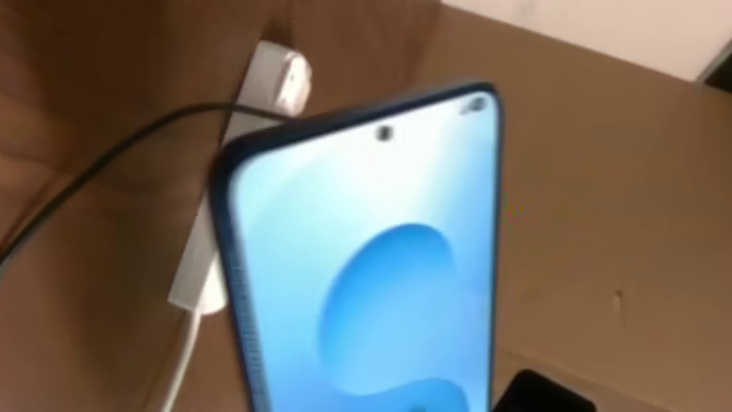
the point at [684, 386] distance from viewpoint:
761 millimetres.
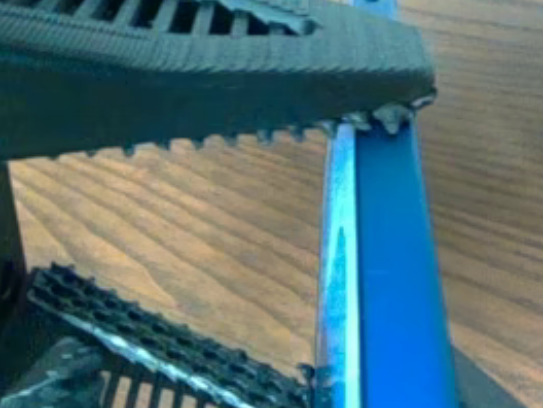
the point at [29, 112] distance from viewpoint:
64 millimetres.
